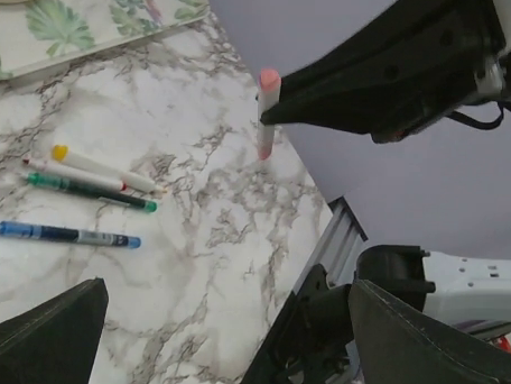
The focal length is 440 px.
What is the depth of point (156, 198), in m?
0.41
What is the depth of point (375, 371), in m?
0.12
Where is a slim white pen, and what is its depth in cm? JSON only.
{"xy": [49, 167], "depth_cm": 31.9}
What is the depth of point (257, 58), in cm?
71.8
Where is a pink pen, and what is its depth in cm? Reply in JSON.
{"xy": [269, 81], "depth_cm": 24.7}
